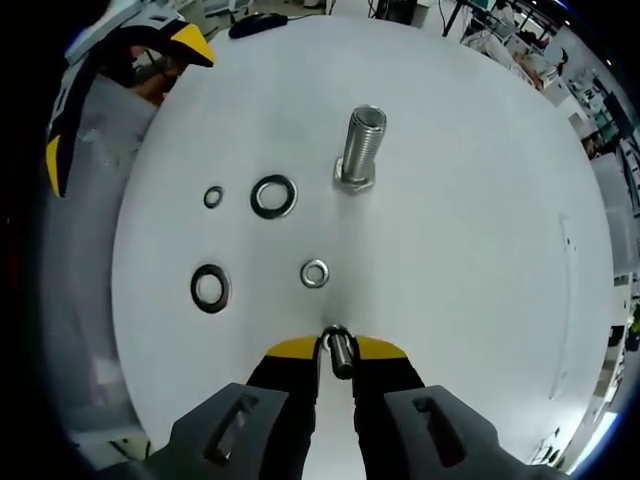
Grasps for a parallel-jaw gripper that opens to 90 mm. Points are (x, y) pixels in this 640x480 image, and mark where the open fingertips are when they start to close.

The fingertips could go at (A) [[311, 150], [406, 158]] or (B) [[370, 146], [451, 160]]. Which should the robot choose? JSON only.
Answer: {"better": "A", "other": "finger_hits_object"}

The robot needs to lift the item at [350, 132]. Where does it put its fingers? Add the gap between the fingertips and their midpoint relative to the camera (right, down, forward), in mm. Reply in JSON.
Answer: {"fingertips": [[326, 144], [392, 163]], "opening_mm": 42, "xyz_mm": [20, -55, 118]}

